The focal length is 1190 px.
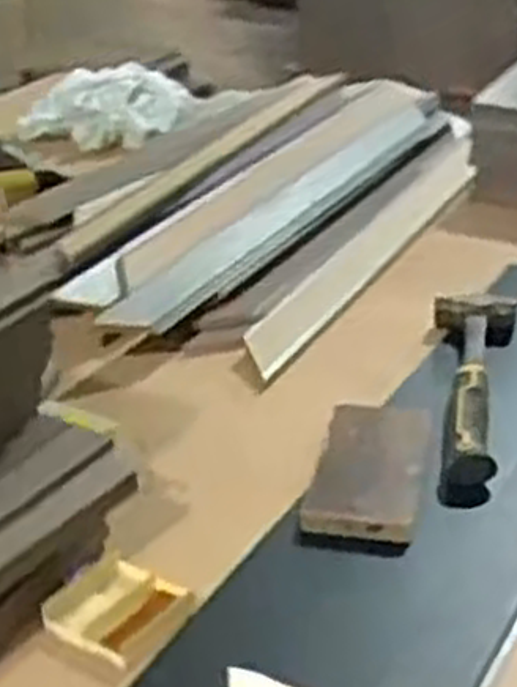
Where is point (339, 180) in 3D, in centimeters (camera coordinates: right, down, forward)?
(8.7, -17.4, 130.2)

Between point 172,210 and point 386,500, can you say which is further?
point 172,210

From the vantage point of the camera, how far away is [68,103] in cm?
150.7

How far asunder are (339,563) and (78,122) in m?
0.876

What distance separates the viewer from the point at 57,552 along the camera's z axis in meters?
0.711

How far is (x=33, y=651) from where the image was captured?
0.692 m

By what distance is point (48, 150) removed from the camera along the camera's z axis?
1.493 meters

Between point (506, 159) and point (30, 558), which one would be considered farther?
point (506, 159)

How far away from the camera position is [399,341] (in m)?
1.099

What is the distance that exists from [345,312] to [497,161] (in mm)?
334

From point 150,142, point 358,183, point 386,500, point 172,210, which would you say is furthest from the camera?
point 150,142

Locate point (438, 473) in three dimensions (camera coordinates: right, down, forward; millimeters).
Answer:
(129, 93, 843)

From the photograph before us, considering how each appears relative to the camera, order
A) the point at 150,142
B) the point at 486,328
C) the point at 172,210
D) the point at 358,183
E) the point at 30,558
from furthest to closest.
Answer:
1. the point at 150,142
2. the point at 358,183
3. the point at 172,210
4. the point at 486,328
5. the point at 30,558

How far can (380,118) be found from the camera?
1.457 m

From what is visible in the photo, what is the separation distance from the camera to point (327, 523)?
0.800 meters

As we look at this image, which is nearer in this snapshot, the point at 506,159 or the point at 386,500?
the point at 386,500

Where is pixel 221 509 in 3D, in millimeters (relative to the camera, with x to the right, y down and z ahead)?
(-26, 118, 837)

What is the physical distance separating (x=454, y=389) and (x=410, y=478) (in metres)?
0.131

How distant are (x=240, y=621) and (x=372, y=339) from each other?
42.7cm

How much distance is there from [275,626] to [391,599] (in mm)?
76

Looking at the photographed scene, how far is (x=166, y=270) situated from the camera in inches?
41.94

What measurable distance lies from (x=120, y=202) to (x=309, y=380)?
0.272m

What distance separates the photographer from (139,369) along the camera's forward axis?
1008 millimetres
